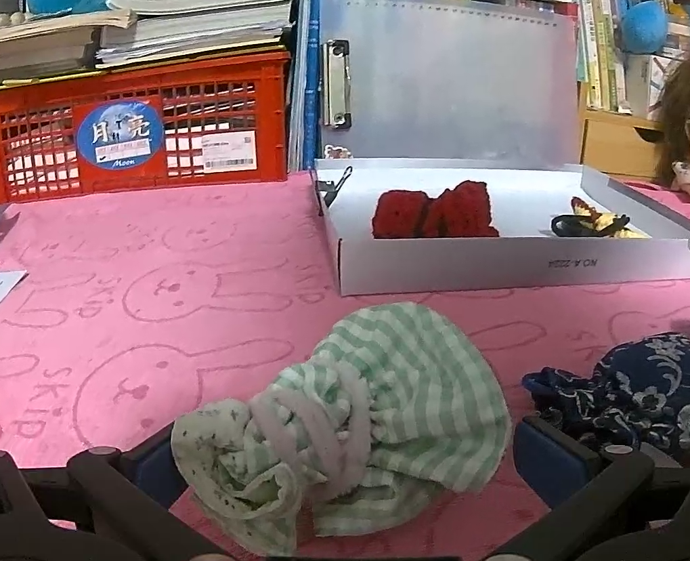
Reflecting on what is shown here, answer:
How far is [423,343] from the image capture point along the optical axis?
148 mm

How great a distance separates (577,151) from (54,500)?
0.651 meters

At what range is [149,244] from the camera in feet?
1.235

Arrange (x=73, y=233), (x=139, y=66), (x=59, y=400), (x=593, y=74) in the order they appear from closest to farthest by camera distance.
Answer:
(x=59, y=400) < (x=73, y=233) < (x=139, y=66) < (x=593, y=74)

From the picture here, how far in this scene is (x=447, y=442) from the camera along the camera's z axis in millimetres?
130

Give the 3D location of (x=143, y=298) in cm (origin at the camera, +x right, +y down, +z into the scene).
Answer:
(-12.5, 1.0, 29.6)

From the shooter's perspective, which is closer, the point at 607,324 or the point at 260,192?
the point at 607,324

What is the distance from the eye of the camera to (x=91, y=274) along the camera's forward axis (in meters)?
0.329

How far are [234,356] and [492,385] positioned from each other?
14.2 cm

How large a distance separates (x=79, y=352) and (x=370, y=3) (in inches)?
18.22

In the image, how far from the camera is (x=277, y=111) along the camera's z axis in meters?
0.524

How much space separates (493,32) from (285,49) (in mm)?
245

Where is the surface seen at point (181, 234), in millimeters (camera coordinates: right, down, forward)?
(-134, -39, 399)

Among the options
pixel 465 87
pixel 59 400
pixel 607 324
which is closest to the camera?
pixel 59 400

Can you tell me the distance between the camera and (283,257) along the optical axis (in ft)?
1.149

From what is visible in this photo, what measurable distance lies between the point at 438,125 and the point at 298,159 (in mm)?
168

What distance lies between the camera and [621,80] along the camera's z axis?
631mm

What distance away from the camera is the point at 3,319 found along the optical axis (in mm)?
270

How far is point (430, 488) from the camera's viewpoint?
13.6 centimetres

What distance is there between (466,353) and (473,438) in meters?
0.026

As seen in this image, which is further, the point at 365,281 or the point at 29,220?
the point at 29,220

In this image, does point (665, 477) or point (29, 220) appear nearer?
point (665, 477)

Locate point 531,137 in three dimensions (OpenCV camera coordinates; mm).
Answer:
(229, -178, 579)
